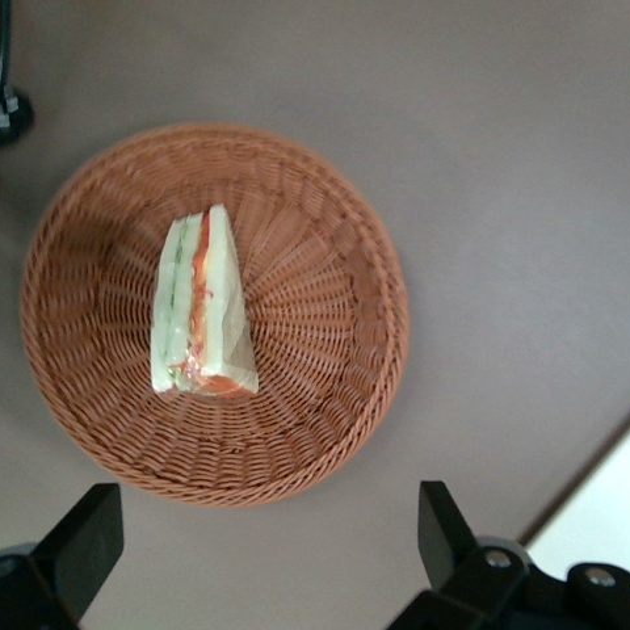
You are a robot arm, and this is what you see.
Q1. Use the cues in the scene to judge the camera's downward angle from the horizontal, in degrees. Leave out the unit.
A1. 80

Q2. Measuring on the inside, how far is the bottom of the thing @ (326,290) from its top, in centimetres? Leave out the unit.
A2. 4.7

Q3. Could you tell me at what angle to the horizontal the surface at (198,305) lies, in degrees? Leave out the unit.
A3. 41

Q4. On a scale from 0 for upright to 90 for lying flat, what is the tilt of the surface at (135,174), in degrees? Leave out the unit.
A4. 37

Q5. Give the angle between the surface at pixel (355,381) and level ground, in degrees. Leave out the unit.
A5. 60

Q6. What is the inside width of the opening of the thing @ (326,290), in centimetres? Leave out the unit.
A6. 27.4

